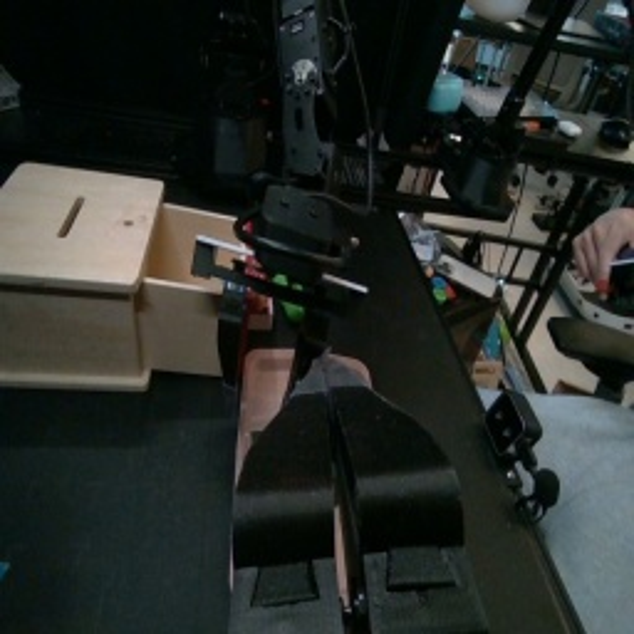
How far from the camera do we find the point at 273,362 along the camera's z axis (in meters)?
0.527

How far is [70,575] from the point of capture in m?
0.349

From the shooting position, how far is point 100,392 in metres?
0.470

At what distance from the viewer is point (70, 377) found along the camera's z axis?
18.20 inches

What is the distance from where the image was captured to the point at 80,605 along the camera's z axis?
33.7 cm

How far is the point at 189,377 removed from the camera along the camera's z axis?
506mm
